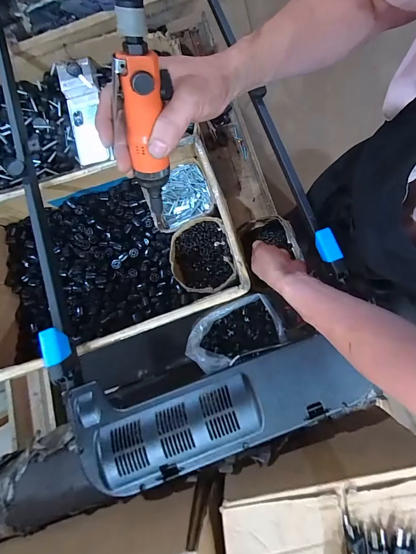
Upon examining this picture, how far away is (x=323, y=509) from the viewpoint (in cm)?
51.1

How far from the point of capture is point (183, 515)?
0.54 m

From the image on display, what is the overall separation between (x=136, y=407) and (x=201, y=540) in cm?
20.2

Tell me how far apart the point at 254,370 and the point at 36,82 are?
2.878 feet

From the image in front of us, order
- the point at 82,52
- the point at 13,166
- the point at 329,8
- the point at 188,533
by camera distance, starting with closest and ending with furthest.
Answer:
the point at 329,8 → the point at 188,533 → the point at 13,166 → the point at 82,52

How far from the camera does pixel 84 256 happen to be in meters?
0.72

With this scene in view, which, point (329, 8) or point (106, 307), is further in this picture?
point (106, 307)

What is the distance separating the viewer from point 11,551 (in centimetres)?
58.6

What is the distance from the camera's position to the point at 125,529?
1.814 feet

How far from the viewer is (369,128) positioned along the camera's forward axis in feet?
2.51

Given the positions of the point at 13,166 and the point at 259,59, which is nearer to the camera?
the point at 259,59

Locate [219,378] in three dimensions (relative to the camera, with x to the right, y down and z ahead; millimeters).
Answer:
(22, 143, 522)

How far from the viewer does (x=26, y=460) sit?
0.62m

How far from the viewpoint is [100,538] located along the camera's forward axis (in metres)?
0.56

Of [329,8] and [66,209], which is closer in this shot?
[329,8]

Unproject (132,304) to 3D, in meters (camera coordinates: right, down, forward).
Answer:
(-0.165, 0.041, 0.717)

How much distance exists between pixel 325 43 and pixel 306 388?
499mm

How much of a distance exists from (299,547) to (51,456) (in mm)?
414

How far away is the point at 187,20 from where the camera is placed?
801 mm

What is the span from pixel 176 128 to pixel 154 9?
0.68 metres

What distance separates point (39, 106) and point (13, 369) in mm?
640

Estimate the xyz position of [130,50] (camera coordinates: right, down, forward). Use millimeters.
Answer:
(-67, -197, 222)

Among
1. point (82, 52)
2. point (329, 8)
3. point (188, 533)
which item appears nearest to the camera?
point (329, 8)
